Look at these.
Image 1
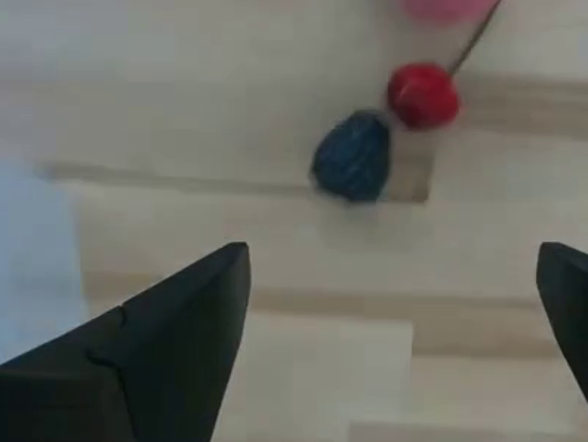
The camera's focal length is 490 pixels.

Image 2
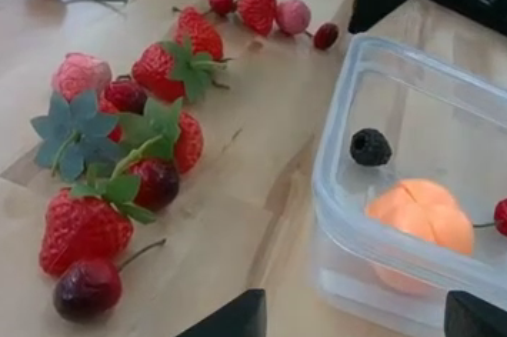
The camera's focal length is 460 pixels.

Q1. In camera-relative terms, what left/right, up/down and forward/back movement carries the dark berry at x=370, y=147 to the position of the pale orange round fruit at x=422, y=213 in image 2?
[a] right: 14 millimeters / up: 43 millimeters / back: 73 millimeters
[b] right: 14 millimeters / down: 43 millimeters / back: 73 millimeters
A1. b

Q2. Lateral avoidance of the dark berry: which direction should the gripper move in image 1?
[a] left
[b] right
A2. b

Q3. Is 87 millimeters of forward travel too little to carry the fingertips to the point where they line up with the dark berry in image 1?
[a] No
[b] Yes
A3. a

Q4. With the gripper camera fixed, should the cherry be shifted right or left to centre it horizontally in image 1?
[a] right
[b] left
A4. b

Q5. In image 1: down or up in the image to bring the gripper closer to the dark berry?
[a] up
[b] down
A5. a

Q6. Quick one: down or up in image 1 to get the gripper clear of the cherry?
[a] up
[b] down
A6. b

